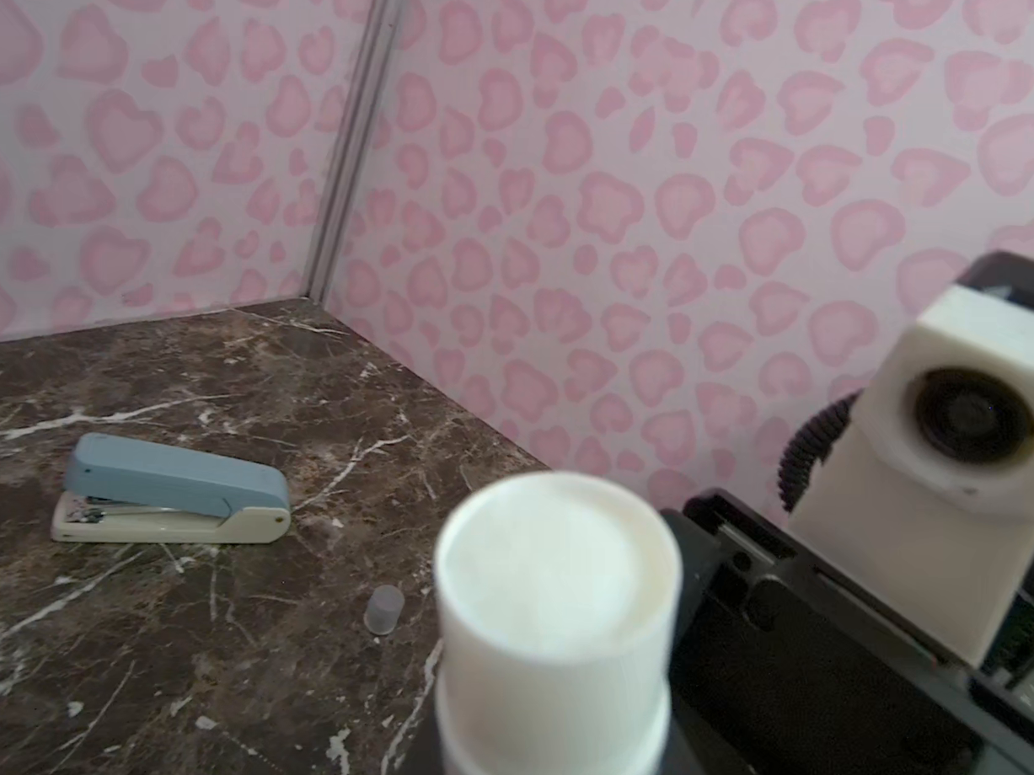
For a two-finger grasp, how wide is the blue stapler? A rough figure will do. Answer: 3 inches
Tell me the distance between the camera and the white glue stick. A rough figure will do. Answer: 2 inches
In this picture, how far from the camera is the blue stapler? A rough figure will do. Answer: 16 inches
